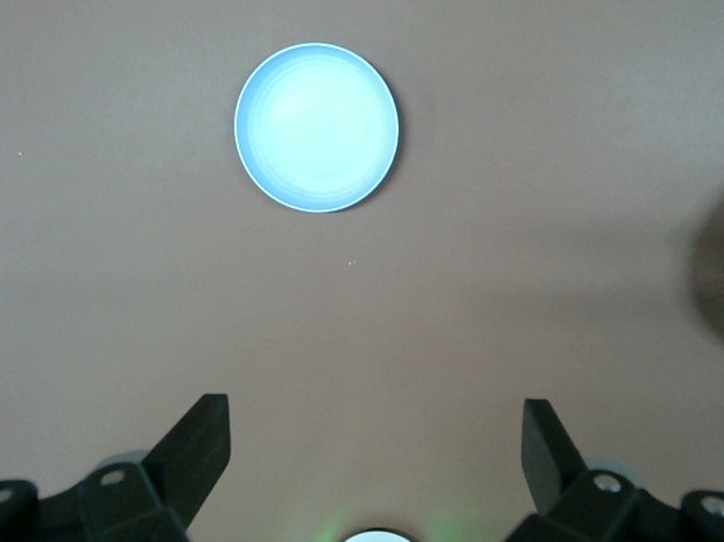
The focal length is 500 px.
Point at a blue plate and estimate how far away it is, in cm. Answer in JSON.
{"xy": [316, 117], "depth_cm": 61.1}
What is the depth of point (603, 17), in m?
0.580
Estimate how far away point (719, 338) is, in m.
0.635
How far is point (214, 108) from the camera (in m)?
0.620
